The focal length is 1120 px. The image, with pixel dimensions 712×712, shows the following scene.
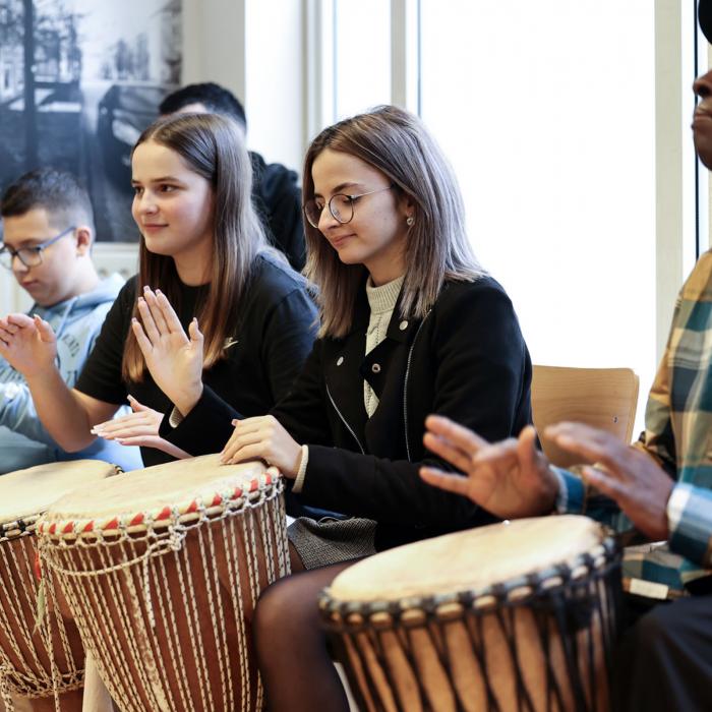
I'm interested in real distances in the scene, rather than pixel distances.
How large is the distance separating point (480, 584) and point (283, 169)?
2834mm

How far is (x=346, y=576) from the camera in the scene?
152cm

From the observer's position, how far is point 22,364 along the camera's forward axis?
2.86 m

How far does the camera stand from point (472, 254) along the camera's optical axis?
2.32 metres

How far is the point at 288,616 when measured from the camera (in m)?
1.98

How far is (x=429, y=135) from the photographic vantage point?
7.70ft

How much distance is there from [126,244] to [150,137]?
2.52 m

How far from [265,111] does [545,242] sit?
1.94 m

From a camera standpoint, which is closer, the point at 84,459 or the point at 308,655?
the point at 308,655

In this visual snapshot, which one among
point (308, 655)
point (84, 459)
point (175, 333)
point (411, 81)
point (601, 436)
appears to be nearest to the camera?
point (601, 436)

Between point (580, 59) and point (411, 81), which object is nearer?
point (580, 59)

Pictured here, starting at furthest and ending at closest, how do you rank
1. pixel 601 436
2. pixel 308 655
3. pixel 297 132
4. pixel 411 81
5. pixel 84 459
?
pixel 297 132 → pixel 411 81 → pixel 84 459 → pixel 308 655 → pixel 601 436

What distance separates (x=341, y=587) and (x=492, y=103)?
8.22ft

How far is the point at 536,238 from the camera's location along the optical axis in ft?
11.4

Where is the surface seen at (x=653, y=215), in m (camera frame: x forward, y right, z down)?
(2.96, 0.79, -0.37)

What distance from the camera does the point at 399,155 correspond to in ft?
7.54

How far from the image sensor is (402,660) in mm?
1480

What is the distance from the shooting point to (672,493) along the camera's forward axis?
1.50 meters

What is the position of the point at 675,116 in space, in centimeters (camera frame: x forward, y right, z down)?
(274, 78, -59)

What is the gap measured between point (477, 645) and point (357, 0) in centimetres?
376

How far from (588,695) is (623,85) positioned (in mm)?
2001

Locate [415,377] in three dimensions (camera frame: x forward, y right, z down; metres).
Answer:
(2.16, 0.11, 0.04)

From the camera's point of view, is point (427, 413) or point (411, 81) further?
point (411, 81)
